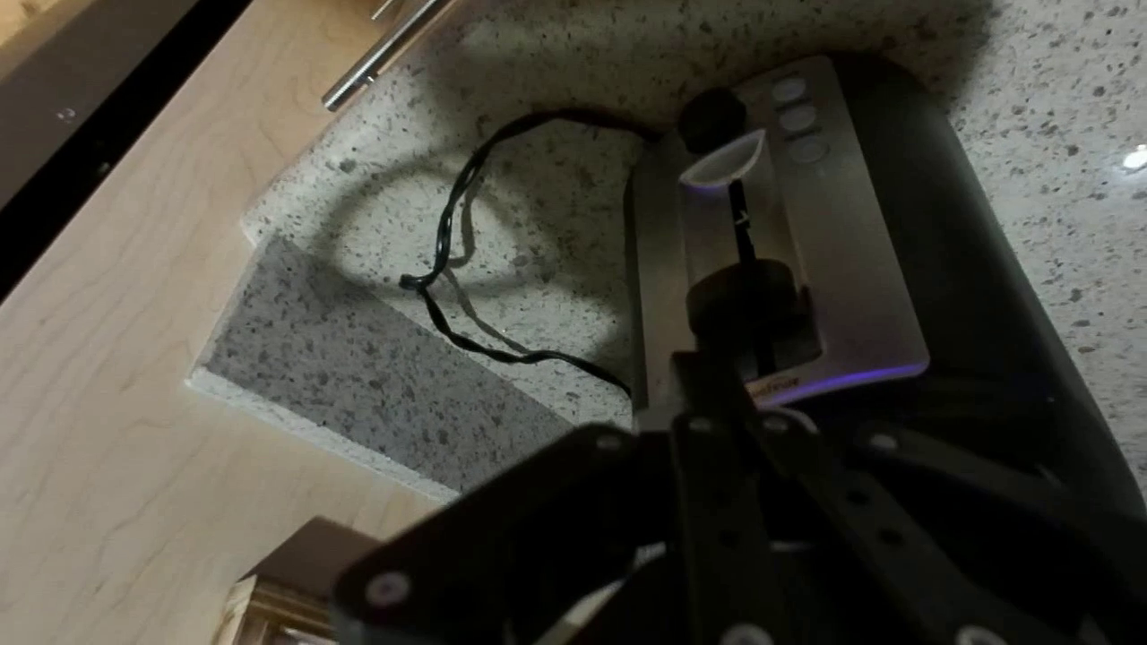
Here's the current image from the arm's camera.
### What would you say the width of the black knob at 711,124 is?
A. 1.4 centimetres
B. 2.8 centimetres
B

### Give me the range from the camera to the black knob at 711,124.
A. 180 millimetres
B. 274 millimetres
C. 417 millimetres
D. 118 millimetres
B

